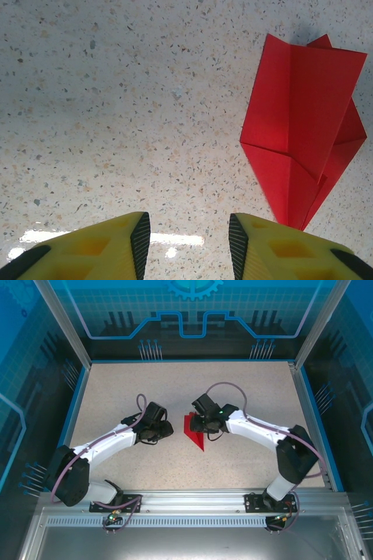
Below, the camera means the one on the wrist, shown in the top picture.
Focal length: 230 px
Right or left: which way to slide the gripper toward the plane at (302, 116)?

The plane at (302, 116)? right.

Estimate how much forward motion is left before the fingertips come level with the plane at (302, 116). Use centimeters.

Around 11.7 centimeters forward.

